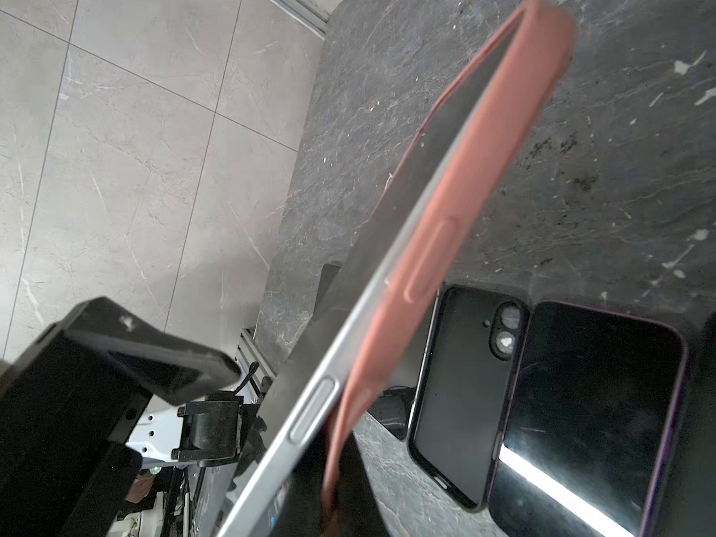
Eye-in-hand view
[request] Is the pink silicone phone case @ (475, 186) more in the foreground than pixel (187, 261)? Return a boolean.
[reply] true
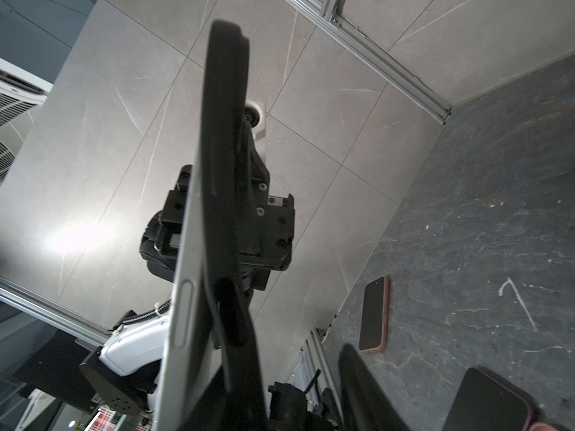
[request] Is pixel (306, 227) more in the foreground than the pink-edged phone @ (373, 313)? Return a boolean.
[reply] false
